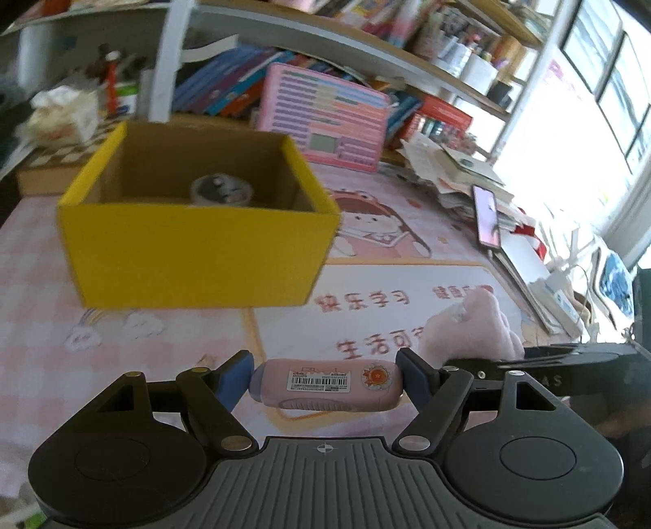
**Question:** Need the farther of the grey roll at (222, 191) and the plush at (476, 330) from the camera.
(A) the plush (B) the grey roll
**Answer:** B

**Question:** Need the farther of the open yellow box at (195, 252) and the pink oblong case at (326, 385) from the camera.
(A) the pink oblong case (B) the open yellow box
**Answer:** B

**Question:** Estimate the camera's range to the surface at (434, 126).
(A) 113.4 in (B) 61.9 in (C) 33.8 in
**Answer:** C

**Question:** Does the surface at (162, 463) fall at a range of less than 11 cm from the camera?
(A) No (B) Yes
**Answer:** B

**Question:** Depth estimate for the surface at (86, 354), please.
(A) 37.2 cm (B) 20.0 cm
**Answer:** B

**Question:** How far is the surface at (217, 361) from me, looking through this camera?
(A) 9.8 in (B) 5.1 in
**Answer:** A

